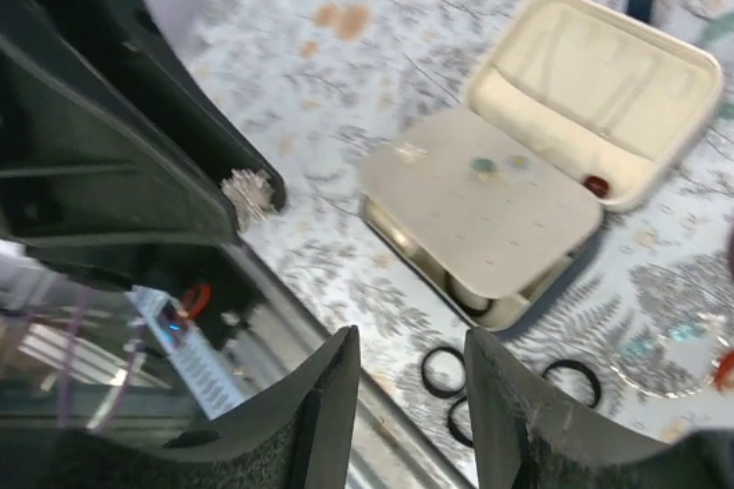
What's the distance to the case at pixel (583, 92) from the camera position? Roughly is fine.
14 inches.
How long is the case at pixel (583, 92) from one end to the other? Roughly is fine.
9 inches.
